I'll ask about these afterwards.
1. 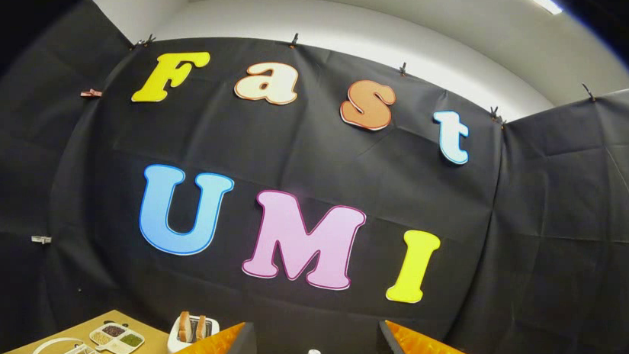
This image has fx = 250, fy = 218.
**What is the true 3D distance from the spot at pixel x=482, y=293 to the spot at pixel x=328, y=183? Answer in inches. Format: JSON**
{"result_in": 32.6}

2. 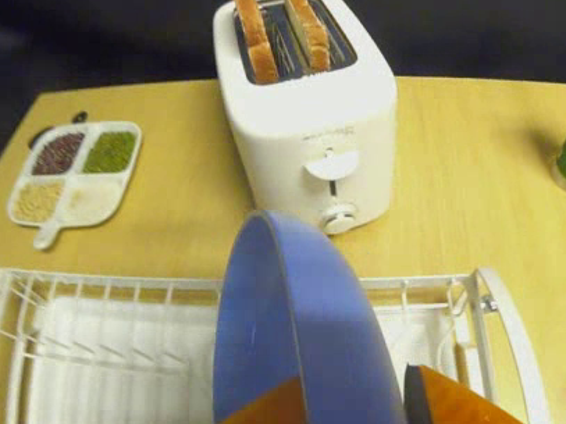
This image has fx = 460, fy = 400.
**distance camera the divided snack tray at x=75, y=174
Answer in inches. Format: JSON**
{"result_in": 19.5}

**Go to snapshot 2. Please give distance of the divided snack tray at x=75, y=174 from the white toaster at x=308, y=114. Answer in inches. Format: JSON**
{"result_in": 12.9}

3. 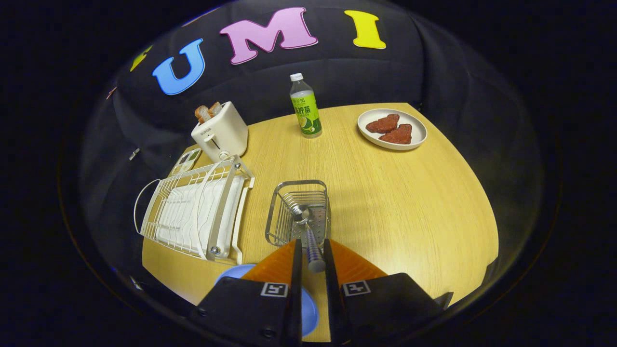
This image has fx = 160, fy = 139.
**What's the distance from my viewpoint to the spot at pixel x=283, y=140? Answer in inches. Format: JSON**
{"result_in": 18.2}

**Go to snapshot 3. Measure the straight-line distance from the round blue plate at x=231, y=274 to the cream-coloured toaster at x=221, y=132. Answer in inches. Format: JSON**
{"result_in": 15.5}

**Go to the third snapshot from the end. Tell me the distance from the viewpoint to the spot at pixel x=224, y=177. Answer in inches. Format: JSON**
{"result_in": 30.7}

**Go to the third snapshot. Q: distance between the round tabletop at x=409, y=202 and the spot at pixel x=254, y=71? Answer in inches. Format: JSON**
{"result_in": 28.0}

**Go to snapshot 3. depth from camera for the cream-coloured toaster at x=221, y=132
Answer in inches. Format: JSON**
{"result_in": 14.3}

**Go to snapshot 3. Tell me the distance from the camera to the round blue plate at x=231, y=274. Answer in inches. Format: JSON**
{"result_in": 8.1}

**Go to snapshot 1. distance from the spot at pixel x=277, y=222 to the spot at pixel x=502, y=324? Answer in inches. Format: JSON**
{"result_in": 39.1}

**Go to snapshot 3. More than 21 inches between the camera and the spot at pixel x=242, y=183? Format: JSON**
{"result": false}

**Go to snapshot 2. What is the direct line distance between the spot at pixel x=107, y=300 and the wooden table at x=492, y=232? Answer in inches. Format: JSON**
{"result_in": 14.5}

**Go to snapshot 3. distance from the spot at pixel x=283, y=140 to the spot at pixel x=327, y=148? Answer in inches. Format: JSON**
{"result_in": 5.8}

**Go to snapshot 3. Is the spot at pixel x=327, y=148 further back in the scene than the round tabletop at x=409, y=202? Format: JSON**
{"result": true}

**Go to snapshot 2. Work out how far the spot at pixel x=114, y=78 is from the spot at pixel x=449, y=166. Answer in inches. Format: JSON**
{"result_in": 19.8}

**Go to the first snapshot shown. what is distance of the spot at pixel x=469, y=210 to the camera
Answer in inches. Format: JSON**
{"result_in": 34.7}

